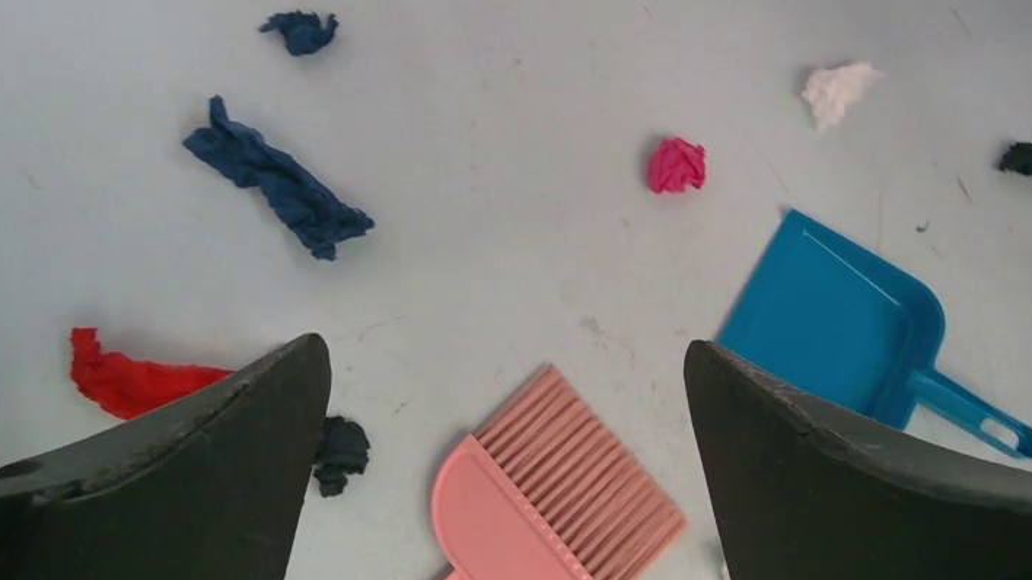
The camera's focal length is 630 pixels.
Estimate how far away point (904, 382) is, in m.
0.372
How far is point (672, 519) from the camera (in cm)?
35.3
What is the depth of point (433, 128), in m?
0.411
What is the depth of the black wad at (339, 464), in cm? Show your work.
Real span: about 4.2 cm
Endpoints: (331, 496), (351, 420)
Span in pixels = sqrt((351 - 331)^2 + (496 - 420)^2) = 79 px
Distance = focal length * real span / span in pixels = 630 * 4.2 / 79 = 33.5 cm
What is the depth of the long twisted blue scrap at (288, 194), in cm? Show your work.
Real span: about 11.4 cm
Endpoints: (203, 127), (345, 239)
Span in pixels = sqrt((345 - 203)^2 + (239 - 127)^2) = 181 px
Distance = focal length * real span / span in pixels = 630 * 11.4 / 181 = 39.7 cm
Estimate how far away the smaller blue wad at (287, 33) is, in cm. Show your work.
Real span: about 5.1 cm
Endpoints: (261, 33), (334, 33)
Span in pixels = 334 - 261 = 73 px
Distance = focal length * real span / span in pixels = 630 * 5.1 / 73 = 44.0 cm
